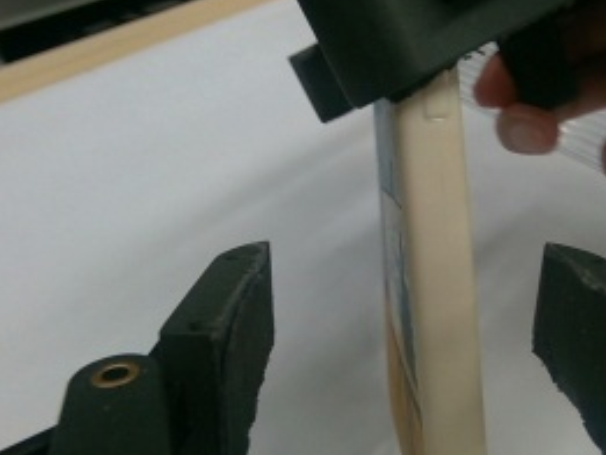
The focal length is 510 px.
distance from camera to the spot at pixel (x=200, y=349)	6.8cm
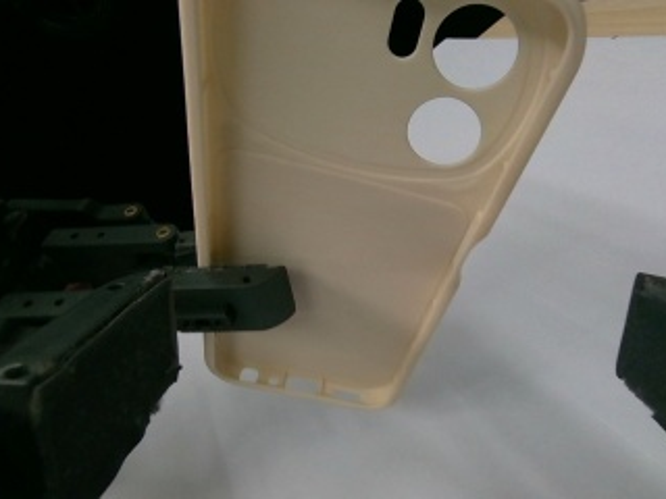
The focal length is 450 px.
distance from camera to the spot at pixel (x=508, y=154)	10.9cm
